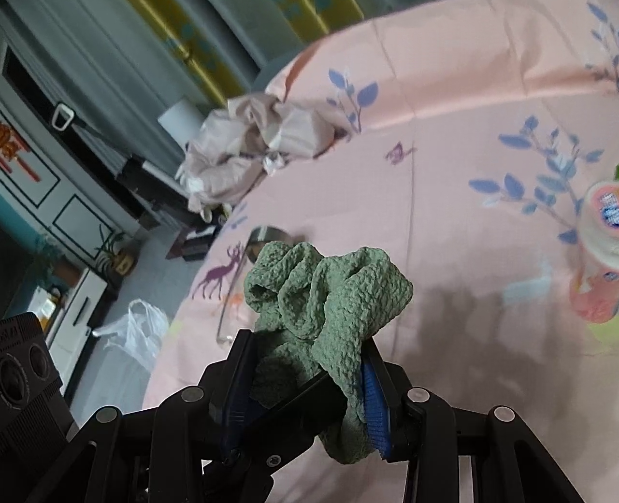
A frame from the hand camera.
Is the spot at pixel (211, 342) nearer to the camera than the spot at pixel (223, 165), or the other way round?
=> The spot at pixel (211, 342)
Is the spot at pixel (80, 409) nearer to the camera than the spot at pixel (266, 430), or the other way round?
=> The spot at pixel (266, 430)
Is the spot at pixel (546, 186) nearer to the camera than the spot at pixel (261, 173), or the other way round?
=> The spot at pixel (546, 186)
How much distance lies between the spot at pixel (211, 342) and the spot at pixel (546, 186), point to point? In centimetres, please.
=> 48.0 cm
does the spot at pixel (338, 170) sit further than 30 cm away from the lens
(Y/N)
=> Y
